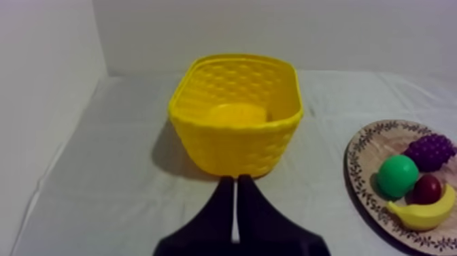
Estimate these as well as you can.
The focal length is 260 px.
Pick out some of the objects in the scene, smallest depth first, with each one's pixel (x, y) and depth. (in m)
yellow toy banana: [417, 217]; 0.286 m
dark red toy plum: [427, 190]; 0.314 m
green ball: [398, 175]; 0.332 m
purple toy grapes: [429, 152]; 0.371 m
patterned plate: [369, 148]; 0.441 m
yellow plastic basket: [234, 115]; 0.531 m

